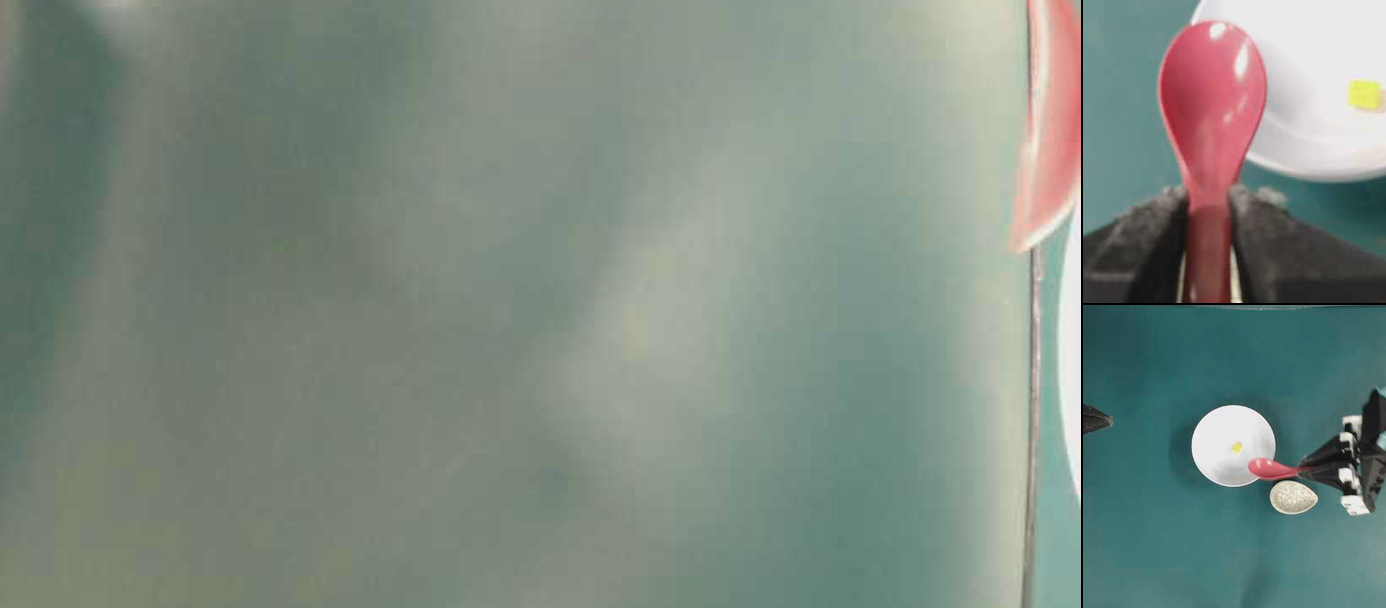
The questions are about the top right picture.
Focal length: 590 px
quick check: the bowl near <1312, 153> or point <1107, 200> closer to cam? the bowl near <1312, 153>
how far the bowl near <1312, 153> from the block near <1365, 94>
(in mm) around 41 mm
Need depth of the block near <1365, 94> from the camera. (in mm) around 302 mm
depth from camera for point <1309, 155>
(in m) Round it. around 0.29 m
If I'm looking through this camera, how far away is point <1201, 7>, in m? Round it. around 0.30 m
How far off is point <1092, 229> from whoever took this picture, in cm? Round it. around 33 cm
